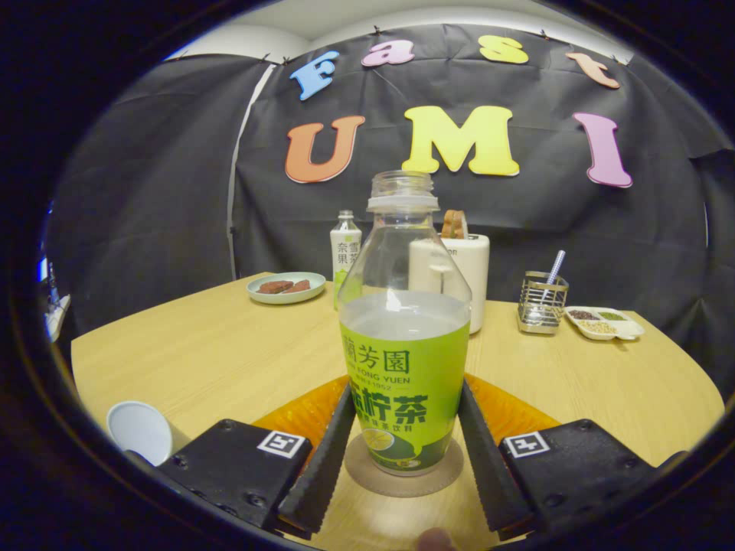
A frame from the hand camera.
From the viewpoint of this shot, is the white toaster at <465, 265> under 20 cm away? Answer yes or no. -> no
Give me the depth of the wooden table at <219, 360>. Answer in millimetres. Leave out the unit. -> 300
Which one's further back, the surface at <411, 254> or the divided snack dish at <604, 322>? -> divided snack dish at <604, 322>
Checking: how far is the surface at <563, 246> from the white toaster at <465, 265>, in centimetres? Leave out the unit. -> 39.4
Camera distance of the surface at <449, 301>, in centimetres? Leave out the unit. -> 9.4
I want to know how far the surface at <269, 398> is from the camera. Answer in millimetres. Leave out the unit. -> 229
